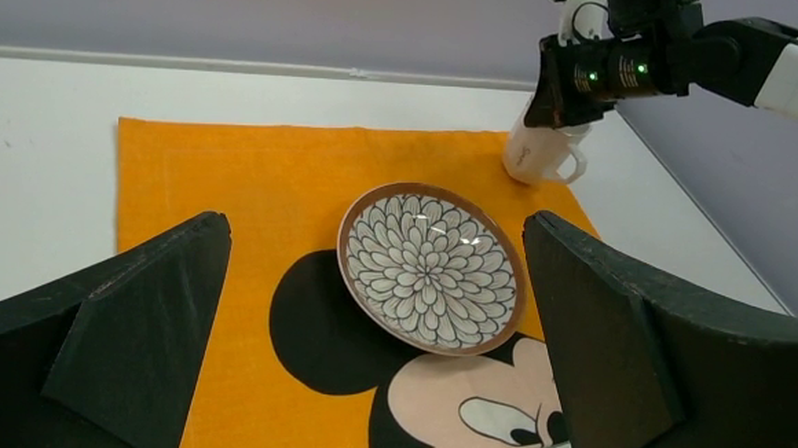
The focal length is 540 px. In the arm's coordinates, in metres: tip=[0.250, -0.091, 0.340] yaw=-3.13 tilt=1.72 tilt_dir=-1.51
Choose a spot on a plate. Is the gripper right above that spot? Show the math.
Plate: at (429, 267)
Where the gripper would land: below the picture
Error right in the picture ≈ 0.149 m
Error up in the picture ≈ 0.248 m
Picture right, in the arm's axes = (cos(yaw), sin(yaw)) = (cos(-3.13), sin(-3.13)) = (-1.000, -0.012)
Picture up, in the arm's axes = (-sin(yaw), cos(yaw)) = (0.012, -1.000)
Move = error right * picture right + error up * picture up = 0.149 * (-1.000, -0.012) + 0.248 * (0.012, -1.000) = (-0.146, -0.250) m
Target = tip + move = (0.250, -0.091) + (-0.146, -0.250) = (0.104, -0.341) m
Length of the move = sqrt((-0.146)^2 + (-0.250)^2) = 0.290 m
Lined up (within 0.02 m)? 0.290 >= 0.02, so no
